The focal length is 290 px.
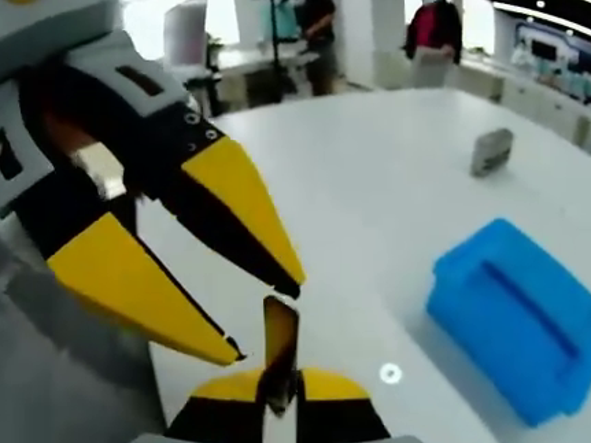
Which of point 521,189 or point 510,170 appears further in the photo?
point 510,170

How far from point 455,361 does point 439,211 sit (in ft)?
0.669

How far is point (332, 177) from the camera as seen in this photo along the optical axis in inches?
16.36

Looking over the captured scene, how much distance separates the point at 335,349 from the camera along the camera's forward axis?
0.211 metres

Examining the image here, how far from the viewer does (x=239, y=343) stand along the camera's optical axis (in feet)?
0.713

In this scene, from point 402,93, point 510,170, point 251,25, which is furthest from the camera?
point 251,25

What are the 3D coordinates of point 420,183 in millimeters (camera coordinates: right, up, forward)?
(184, 57, 399)

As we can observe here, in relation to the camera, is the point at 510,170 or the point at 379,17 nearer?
the point at 510,170

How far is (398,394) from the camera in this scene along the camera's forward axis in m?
0.176

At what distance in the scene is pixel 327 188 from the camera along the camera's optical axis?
15.47 inches

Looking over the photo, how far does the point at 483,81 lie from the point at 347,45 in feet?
6.487

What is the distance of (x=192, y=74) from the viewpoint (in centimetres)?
64.2

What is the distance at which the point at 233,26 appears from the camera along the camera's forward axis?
347.1 cm

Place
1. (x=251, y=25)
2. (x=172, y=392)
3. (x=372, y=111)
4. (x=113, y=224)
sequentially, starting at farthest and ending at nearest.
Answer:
(x=251, y=25) > (x=372, y=111) > (x=172, y=392) > (x=113, y=224)

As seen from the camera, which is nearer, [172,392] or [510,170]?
[172,392]

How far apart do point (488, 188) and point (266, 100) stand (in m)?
2.314

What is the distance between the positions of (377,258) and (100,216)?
264 millimetres

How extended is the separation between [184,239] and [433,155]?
1.407ft

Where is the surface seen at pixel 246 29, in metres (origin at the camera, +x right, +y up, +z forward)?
(-0.679, 2.821, 3.546)

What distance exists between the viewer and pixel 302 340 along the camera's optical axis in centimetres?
21.8

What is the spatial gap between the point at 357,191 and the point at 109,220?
35.0cm

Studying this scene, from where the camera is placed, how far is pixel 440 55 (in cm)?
142.2

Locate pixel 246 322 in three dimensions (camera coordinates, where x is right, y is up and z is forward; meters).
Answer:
(-0.041, -0.086, 0.233)
